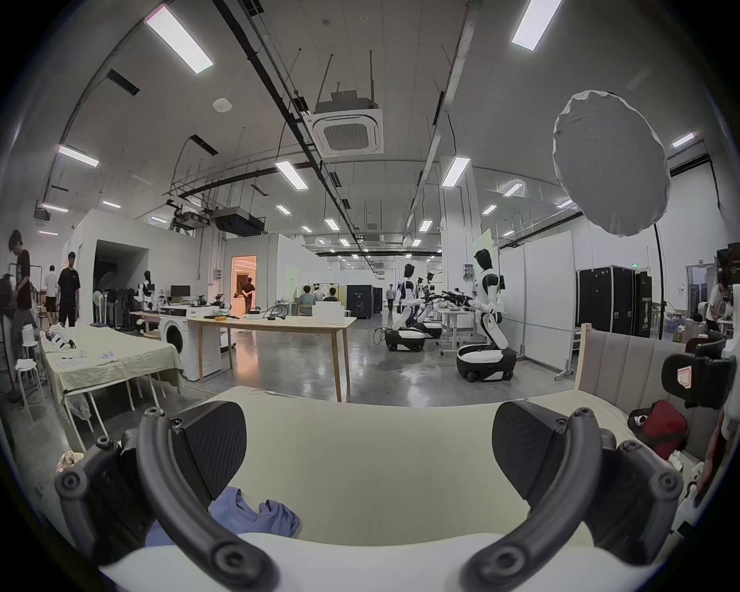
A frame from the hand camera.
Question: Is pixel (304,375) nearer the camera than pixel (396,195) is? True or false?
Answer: True

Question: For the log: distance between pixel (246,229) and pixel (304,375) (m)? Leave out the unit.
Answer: 5.90

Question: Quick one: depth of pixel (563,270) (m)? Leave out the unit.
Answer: 2.03

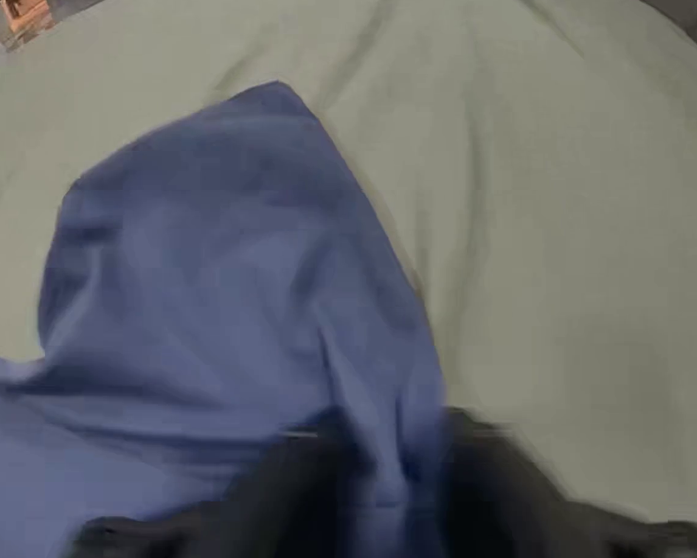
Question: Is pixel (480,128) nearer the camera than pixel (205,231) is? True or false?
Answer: False

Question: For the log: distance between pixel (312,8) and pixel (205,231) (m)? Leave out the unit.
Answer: 0.29

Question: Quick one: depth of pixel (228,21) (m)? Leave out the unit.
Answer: 0.27

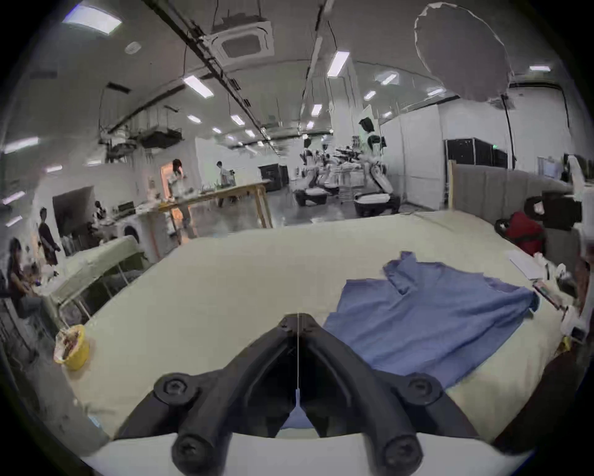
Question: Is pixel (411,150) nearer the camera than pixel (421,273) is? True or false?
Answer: False

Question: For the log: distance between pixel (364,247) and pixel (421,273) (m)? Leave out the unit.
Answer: 0.27

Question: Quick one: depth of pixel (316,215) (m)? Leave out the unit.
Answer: 3.06

